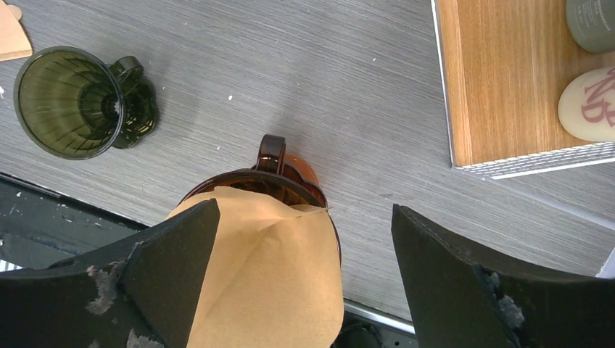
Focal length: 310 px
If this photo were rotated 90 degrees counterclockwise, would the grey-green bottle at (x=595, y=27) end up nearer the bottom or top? top
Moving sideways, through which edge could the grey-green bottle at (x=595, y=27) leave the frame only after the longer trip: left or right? left
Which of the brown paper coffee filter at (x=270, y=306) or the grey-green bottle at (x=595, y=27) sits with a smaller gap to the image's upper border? the grey-green bottle
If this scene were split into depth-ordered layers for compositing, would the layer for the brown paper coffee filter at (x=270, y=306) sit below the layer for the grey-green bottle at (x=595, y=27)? no
